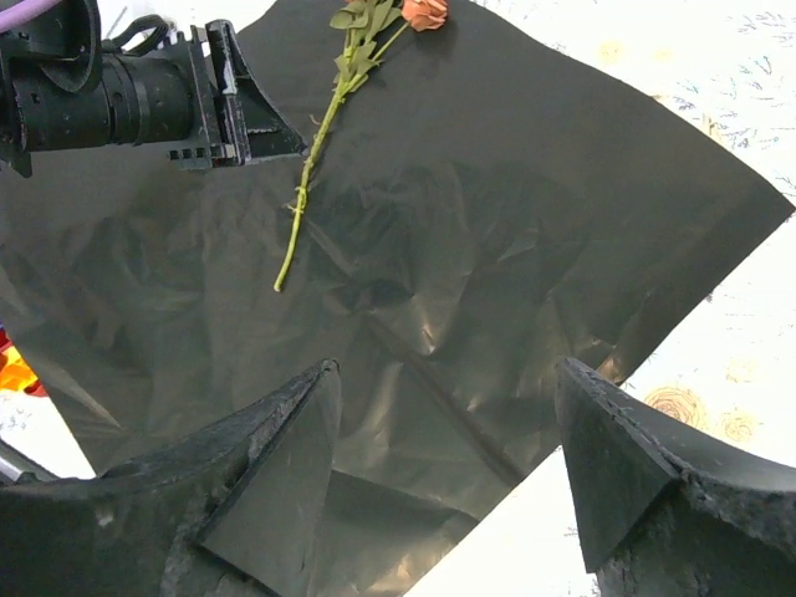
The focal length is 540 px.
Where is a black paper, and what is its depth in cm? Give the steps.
Pixel: (534, 217)
Edge pixels: (93, 465), (527, 37)
Span in the image = √((527 - 93)² + (465 - 37)²) = 610 px
True span ≈ 51.7 cm
Depth = focal length × true span / span in the image = 540 × 51.7 / 610 = 45.8 cm
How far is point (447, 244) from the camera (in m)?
0.439
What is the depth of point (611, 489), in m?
0.099
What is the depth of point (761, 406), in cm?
34.4
